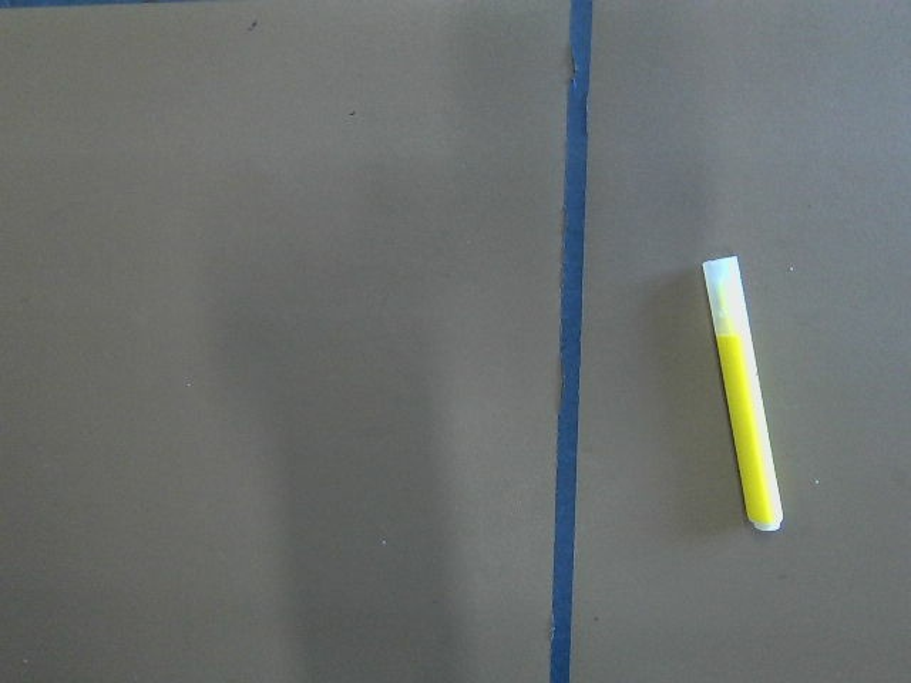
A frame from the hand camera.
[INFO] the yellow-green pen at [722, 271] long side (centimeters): 13.2
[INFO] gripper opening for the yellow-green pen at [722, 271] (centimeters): 1.6
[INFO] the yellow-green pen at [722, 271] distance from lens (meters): 0.311
